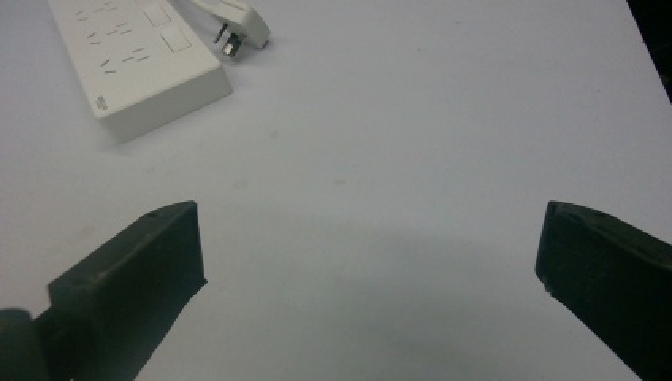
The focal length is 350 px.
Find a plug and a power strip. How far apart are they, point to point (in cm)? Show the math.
Plug: pixel (241, 27), depth: about 25.8 cm
Power strip: pixel (138, 61), depth: about 24.1 cm
Gap in the image plane: about 7.5 cm
Depth gap = 25.8 - 24.1 = 1.7 cm
Total distance = sqrt(gap in the image plane^2 + depth gap^2) = sqrt(7.5^2 + 1.7^2) = 7.7 cm
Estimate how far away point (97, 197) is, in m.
0.20
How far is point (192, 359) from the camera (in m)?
0.15
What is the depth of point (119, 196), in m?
0.20
